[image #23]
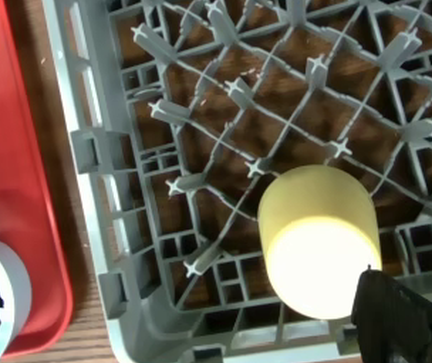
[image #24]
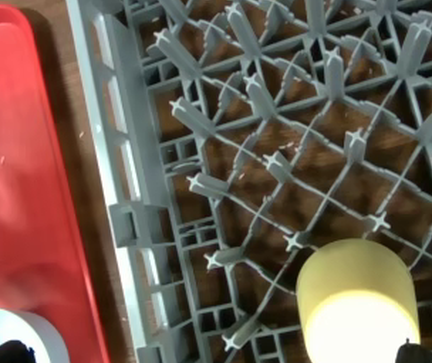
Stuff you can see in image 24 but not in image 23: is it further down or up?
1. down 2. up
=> 2
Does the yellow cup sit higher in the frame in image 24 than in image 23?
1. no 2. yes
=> 1
